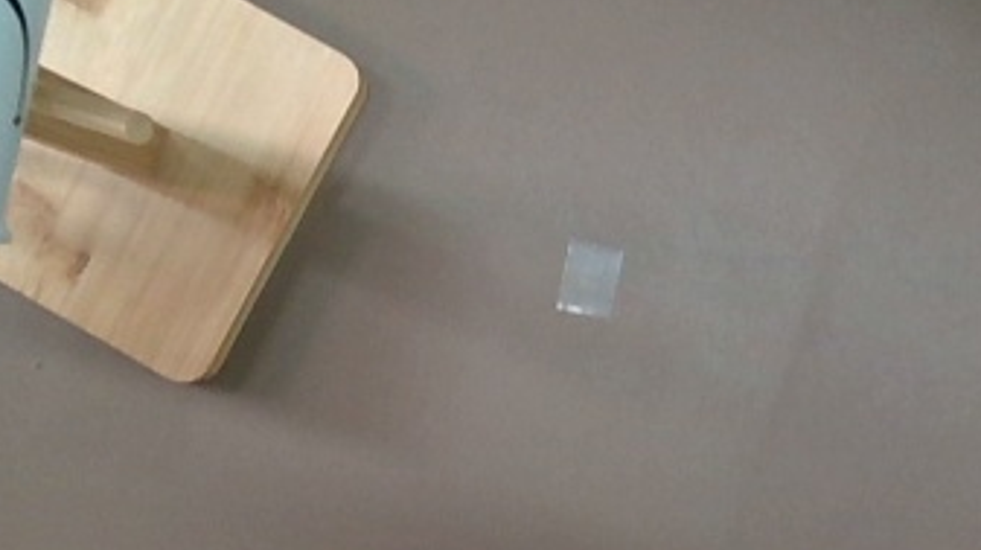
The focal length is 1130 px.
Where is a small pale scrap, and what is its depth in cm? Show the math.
Location: (589, 275)
Opposite edges: (584, 316), (597, 245)
Size in pixels = √((597 − 584)² + (316 − 245)²) = 72 px
Physical size ≈ 3.1 cm
Depth = focal length × physical size ÷ size in pixels = 1130 × 3.1 ÷ 72 = 48.7 cm
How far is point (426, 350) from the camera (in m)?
0.491
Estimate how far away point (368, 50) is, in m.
0.488
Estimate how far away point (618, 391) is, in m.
0.486
